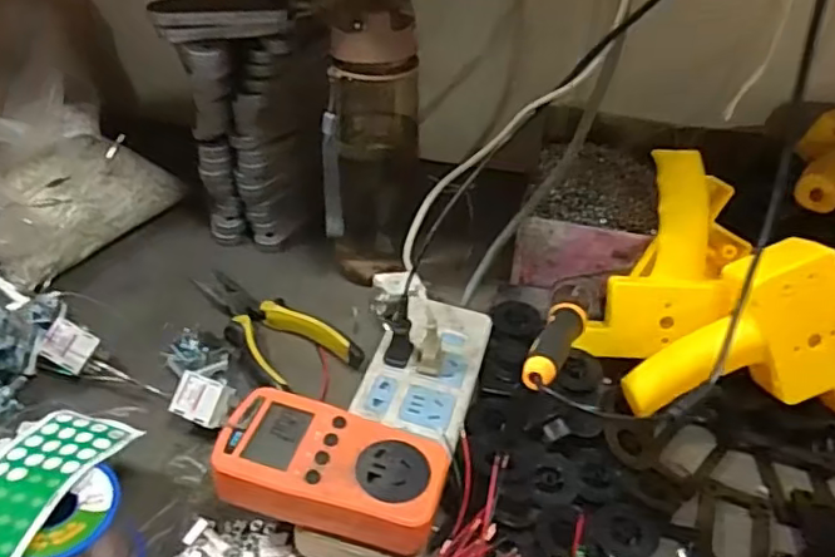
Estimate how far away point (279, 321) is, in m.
0.56
